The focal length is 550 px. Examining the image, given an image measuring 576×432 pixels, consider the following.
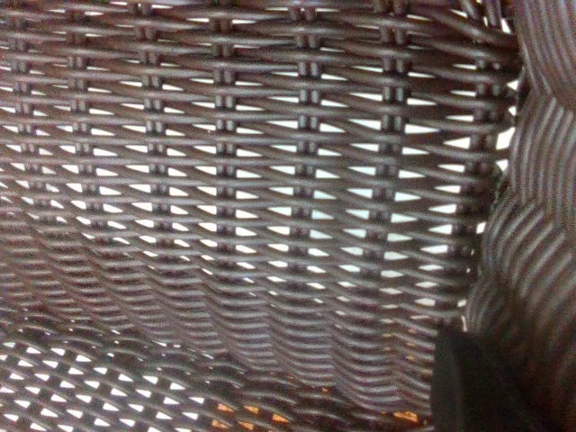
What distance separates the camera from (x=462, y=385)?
0.099 meters

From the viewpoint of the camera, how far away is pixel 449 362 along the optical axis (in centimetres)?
11.2

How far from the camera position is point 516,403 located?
0.303 ft

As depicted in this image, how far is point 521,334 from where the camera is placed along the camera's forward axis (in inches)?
4.78

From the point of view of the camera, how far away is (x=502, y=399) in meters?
0.093

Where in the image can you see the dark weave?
(270,208)

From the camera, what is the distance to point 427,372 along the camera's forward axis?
18.2 centimetres

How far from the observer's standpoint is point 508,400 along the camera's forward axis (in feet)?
0.303
